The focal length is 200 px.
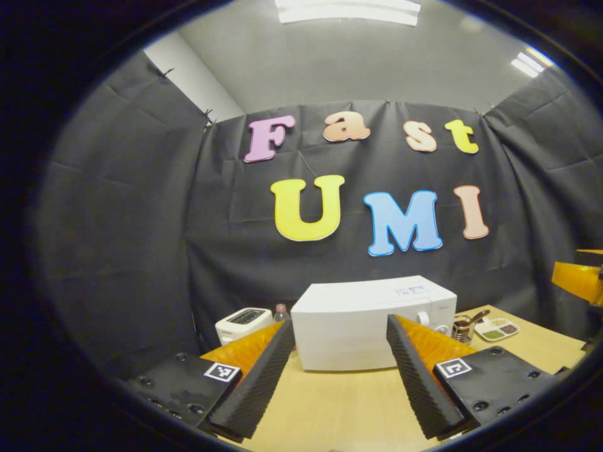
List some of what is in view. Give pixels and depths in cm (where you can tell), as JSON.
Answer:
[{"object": "divided snack tray", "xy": [498, 328]}, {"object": "small bottle", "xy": [279, 309], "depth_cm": 62.5}, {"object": "white microwave", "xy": [368, 314], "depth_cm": 42.1}, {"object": "white toaster", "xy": [243, 324], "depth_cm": 56.5}, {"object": "wooden table", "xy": [336, 408]}]

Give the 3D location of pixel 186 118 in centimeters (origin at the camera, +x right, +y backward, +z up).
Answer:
(-79.3, -96.6, 77.7)

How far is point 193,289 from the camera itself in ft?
3.057

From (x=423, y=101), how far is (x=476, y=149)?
5.106ft

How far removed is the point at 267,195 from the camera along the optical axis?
976 millimetres

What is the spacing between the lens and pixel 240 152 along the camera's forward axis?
109.5cm

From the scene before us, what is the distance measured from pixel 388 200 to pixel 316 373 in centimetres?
85.1

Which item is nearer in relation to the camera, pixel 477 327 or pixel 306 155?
pixel 477 327

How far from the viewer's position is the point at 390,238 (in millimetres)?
824

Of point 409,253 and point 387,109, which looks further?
point 387,109

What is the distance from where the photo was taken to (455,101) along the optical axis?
1.421 meters

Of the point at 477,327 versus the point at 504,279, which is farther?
the point at 504,279

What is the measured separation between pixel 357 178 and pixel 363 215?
0.214 metres

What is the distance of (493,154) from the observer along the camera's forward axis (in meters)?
0.745

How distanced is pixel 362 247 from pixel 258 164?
73.6 centimetres

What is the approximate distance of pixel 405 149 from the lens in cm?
89.6

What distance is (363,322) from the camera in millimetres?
422

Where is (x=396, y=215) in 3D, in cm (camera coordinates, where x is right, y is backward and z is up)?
(42.7, -83.2, 5.8)
